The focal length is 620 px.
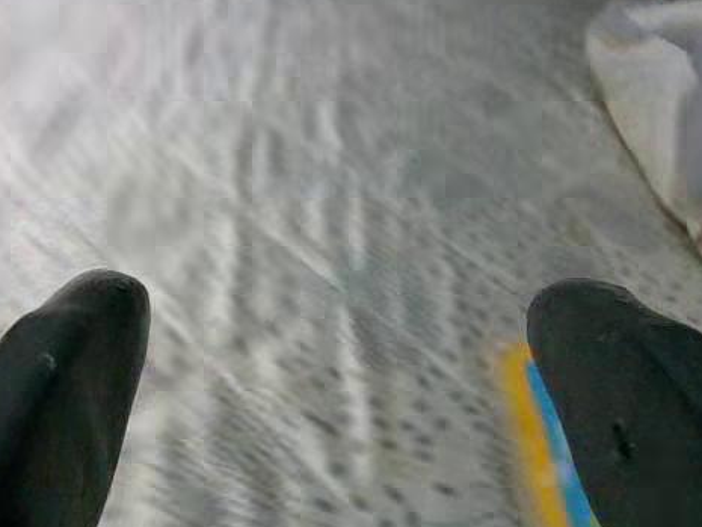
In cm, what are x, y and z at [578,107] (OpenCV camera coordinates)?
(23.8, -16.3, 66.2)

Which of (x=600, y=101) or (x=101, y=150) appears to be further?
(x=600, y=101)

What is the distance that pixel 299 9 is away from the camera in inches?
28.27

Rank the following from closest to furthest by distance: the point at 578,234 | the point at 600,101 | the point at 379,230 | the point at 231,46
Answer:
the point at 379,230 < the point at 578,234 < the point at 231,46 < the point at 600,101

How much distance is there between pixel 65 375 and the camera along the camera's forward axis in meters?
0.067

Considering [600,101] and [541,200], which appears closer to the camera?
[541,200]

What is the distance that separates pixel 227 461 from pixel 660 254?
1.242 feet

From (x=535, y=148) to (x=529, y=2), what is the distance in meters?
0.451

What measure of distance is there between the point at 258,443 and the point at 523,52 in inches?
24.96

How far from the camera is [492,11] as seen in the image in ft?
2.791

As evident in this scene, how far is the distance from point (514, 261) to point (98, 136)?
0.310 m

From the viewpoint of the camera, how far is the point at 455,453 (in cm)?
29.9

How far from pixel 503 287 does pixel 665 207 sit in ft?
0.750

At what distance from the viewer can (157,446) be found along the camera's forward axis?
26.7 cm

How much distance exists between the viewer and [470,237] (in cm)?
44.0

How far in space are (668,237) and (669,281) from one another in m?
0.061

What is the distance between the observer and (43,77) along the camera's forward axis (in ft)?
1.594

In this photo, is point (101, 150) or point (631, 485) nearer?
point (631, 485)

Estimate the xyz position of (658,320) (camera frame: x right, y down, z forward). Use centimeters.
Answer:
(4.0, 0.7, 8.2)

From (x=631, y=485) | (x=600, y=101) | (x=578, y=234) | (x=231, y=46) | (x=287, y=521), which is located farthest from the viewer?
(x=600, y=101)

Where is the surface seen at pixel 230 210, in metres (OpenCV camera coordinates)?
(-0.081, -0.035, 0.404)

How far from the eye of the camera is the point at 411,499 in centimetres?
27.6

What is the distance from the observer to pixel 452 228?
44.3 cm
